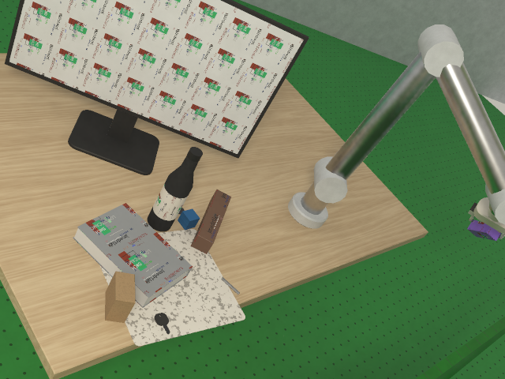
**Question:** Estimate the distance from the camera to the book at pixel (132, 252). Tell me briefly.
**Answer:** Approximately 1.27 meters.

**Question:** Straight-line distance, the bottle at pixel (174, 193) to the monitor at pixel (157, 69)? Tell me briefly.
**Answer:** Approximately 0.31 meters.

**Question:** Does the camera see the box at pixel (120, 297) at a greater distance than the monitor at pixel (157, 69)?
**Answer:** No.

